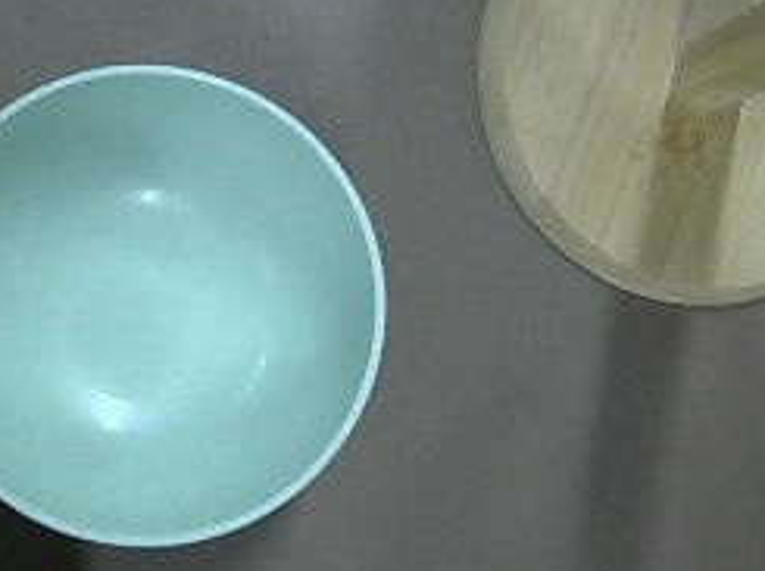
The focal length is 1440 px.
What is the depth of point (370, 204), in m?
0.467
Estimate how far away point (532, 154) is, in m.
0.464
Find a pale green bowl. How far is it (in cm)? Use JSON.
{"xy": [145, 273], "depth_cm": 44.8}
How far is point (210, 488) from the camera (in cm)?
41.9
